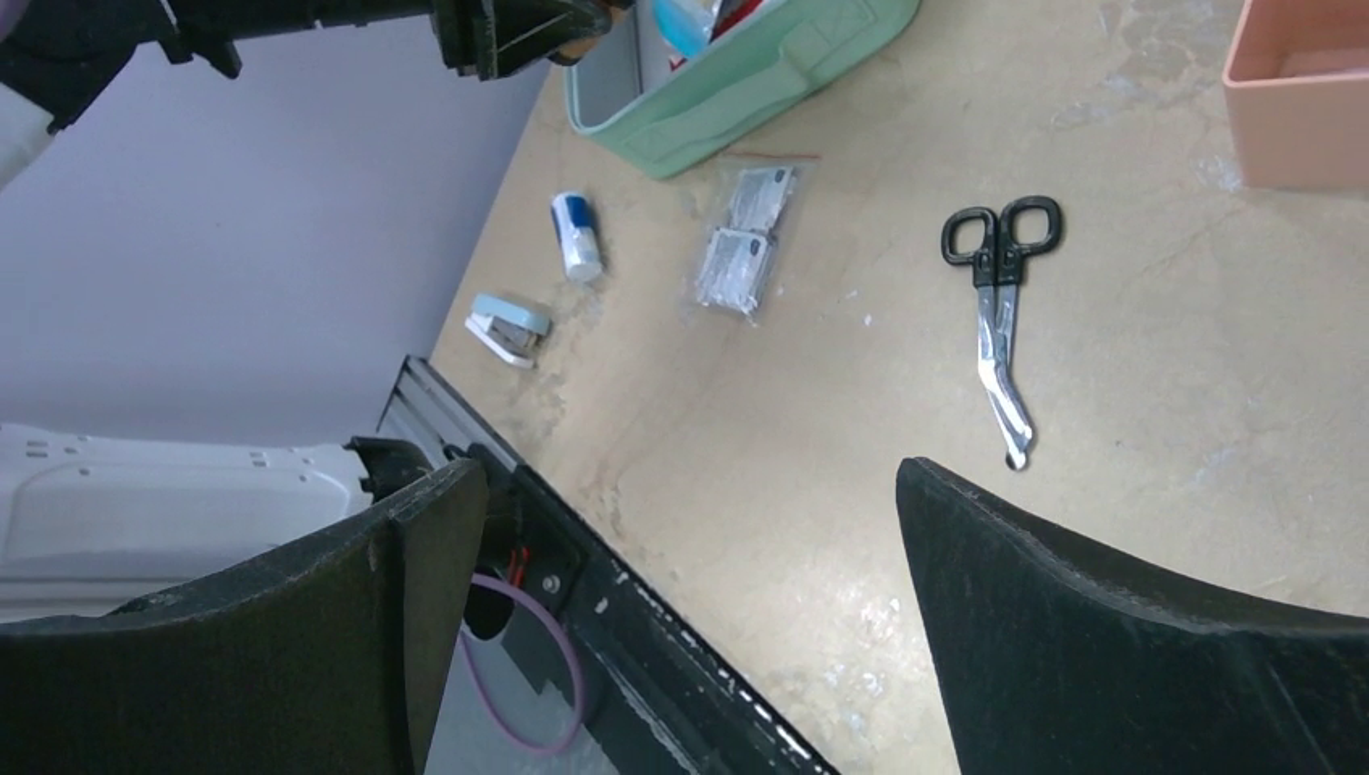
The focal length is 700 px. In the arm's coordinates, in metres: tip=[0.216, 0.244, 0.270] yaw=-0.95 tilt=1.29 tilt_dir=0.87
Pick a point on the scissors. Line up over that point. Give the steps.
Scissors: at (1000, 257)
Going straight down, the gripper lands at: (1051, 548)
Offset right in the image: about -0.001 m
Offset up in the image: about 0.153 m
Image right, in the arm's axes = (cos(yaw), sin(yaw)) = (cos(-0.95), sin(-0.95)) = (0.582, -0.813)
Image up, in the arm's axes = (-sin(yaw), cos(yaw)) = (0.813, 0.582)
Move = offset right * image right + offset up * image up = -0.001 * (0.582, -0.813) + 0.153 * (0.813, 0.582) = (0.124, 0.090) m
New position = tip + move = (0.216, 0.244) + (0.124, 0.090) = (0.340, 0.334) m
Length of the move = sqrt(0.124^2 + 0.090^2) = 0.153 m
Lined up to begin with (within 0.02 m)? 0.153 >= 0.02, so no
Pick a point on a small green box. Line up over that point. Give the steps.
Small green box: at (801, 41)
Going straight down, the gripper lands at: (1051, 548)
Offset right in the image: about -0.080 m
Offset up in the image: about 0.307 m
Image right, in the arm's axes = (cos(yaw), sin(yaw)) = (cos(-0.95), sin(-0.95)) = (0.582, -0.813)
Image up, in the arm's axes = (-sin(yaw), cos(yaw)) = (0.813, 0.582)
Move = offset right * image right + offset up * image up = -0.080 * (0.582, -0.813) + 0.307 * (0.813, 0.582) = (0.203, 0.244) m
New position = tip + move = (0.216, 0.244) + (0.203, 0.244) = (0.419, 0.488) m
Length of the move = sqrt(0.203^2 + 0.244^2) = 0.317 m
Lined up to begin with (within 0.02 m)? 0.317 >= 0.02, so no
